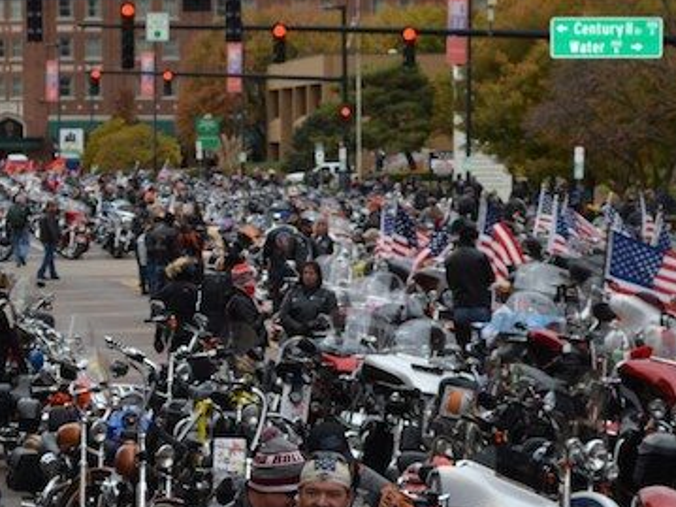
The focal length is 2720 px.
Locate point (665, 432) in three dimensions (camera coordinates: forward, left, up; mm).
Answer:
(17689, -2125, -1161)

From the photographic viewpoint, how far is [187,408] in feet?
62.5

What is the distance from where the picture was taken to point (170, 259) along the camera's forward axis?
43.4 meters

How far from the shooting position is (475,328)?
92.0 ft

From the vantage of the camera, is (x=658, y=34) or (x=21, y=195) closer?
(x=658, y=34)

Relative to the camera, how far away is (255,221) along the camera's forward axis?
58.6 m

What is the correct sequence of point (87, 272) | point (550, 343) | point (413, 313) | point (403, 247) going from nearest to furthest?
point (550, 343) < point (413, 313) < point (403, 247) < point (87, 272)

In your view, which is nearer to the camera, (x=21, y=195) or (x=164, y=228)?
(x=164, y=228)

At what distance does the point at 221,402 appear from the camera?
19368 millimetres

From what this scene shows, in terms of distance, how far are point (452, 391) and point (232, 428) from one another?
2.40 m

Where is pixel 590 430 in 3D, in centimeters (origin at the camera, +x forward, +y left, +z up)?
(2007, -186, -130)

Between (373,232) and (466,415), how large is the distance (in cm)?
2498

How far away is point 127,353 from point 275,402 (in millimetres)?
1269

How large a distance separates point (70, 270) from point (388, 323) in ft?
117

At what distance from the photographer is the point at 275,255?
3941 centimetres

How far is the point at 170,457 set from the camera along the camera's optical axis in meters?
17.2

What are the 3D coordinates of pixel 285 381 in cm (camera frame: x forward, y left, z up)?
(2344, 45, -110)

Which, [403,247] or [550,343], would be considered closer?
[550,343]

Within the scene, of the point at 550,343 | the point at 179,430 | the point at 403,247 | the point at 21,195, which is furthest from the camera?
the point at 21,195

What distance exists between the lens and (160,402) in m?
19.5

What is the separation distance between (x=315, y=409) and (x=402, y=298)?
793 centimetres

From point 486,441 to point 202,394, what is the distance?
7.01 ft

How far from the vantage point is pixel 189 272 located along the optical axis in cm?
3032
